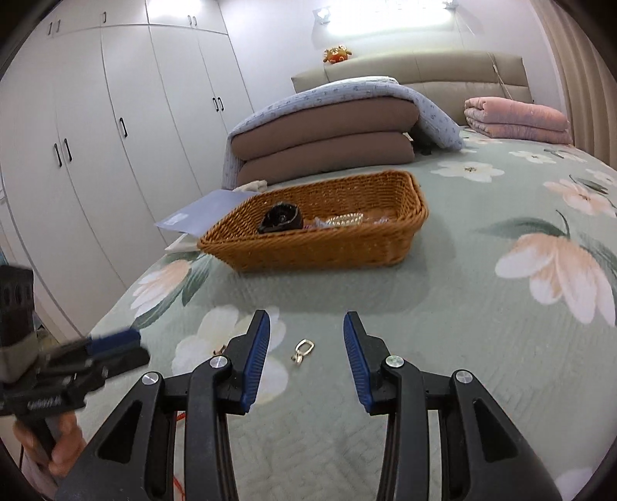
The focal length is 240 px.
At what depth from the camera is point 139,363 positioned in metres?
0.126

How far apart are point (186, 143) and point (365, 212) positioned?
1.434 meters

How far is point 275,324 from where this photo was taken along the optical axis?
22.6 cm

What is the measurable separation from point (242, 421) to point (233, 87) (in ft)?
7.438

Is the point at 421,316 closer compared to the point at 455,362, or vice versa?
the point at 455,362

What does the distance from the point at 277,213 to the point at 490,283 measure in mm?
288

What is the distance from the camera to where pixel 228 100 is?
1.577 m

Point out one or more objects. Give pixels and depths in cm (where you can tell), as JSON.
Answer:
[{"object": "small gold clasp", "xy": [303, 350], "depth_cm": 19.1}, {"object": "pink blanket", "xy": [517, 120]}, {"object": "purple folder", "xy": [204, 214], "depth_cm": 52.0}, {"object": "black watch", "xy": [280, 219]}, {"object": "wicker basket", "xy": [316, 251], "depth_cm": 25.0}, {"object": "pearl bracelet", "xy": [345, 219]}]

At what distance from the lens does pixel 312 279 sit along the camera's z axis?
27.0 centimetres

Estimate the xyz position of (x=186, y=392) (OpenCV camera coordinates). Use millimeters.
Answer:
(-40, 44, 61)

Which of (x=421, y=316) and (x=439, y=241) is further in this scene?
(x=439, y=241)

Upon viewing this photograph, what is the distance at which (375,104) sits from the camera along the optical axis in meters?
0.575

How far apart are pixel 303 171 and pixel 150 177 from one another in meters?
0.936

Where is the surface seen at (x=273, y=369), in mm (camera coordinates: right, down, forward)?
(-28, 94, 180)

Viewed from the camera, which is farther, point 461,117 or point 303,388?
point 461,117

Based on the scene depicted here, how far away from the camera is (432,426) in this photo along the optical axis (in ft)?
0.340

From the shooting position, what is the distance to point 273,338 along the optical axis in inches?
8.32

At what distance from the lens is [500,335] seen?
13.3 centimetres
